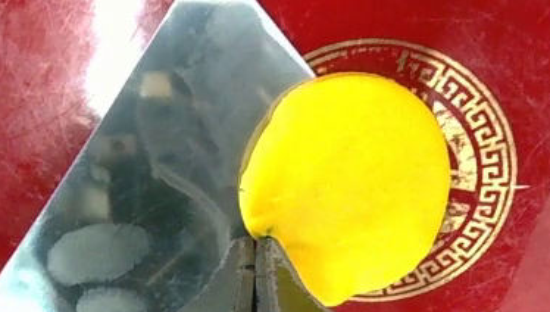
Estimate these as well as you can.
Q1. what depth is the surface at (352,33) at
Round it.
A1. 15 centimeters.

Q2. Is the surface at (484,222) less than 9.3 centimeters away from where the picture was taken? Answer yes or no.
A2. No.

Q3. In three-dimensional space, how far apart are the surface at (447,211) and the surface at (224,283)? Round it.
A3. 7 centimeters.

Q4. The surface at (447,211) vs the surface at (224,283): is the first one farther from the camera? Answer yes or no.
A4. Yes.

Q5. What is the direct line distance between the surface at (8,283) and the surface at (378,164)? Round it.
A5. 11 centimeters.

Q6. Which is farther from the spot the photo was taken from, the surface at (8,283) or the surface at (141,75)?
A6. The surface at (8,283).

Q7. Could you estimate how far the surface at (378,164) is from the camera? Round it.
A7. 15 centimeters.

